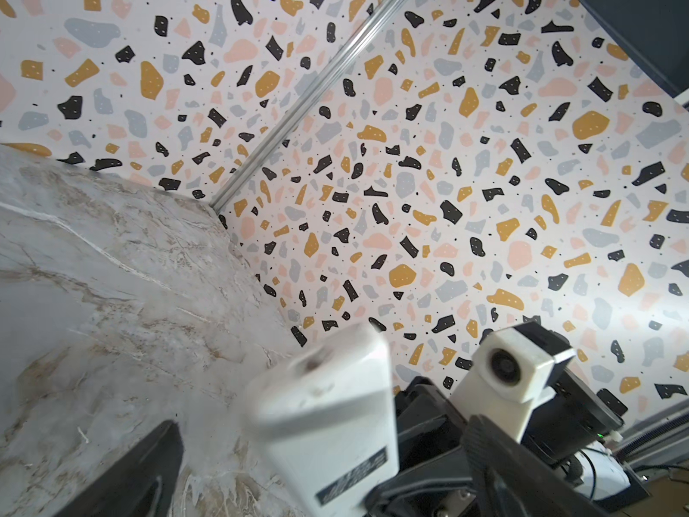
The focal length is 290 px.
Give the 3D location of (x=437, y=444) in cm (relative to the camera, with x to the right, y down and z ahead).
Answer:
(6.3, 12.0, 20.0)

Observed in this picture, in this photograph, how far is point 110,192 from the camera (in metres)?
0.504

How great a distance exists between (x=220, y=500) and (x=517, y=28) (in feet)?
3.265

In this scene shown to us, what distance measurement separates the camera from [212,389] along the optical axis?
42.3cm

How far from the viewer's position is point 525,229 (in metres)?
0.703

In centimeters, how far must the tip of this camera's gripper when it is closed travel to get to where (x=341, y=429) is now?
1.6

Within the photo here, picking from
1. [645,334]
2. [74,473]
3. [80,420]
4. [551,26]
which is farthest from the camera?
[551,26]

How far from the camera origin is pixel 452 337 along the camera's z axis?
72.4cm

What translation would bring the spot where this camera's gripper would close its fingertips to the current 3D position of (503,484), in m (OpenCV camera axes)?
(0.050, 0.000, -0.014)

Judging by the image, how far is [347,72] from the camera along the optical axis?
0.770 meters

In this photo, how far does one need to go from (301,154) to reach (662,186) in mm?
792

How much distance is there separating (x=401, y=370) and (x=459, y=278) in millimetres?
259

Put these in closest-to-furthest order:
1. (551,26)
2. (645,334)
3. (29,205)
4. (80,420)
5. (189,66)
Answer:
(80,420), (29,205), (189,66), (645,334), (551,26)

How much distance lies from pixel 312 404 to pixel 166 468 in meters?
0.045

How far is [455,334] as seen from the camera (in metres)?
0.722

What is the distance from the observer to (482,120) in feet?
2.366

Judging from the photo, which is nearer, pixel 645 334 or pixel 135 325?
pixel 135 325

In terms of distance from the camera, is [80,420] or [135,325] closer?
[80,420]

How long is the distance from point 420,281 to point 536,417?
50.9 cm

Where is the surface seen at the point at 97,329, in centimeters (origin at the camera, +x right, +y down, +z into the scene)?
(-31.1, 8.3, 33.7)

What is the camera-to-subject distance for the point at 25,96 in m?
0.391

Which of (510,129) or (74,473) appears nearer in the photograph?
(74,473)

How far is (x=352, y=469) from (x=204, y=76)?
0.657 m

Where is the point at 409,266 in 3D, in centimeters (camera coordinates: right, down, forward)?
(15.9, 2.2, 74.9)

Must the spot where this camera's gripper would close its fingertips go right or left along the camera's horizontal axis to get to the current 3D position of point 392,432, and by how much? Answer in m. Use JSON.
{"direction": "right", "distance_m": 0.029}

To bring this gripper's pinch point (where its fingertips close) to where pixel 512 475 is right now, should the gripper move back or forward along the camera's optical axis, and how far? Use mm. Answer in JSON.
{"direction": "back", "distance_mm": 18}

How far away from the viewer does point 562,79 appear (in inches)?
27.30
